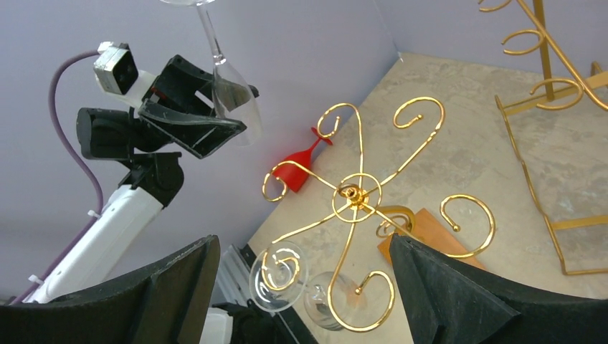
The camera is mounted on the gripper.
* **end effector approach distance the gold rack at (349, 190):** 13.2 centimeters.
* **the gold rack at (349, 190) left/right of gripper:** Right.
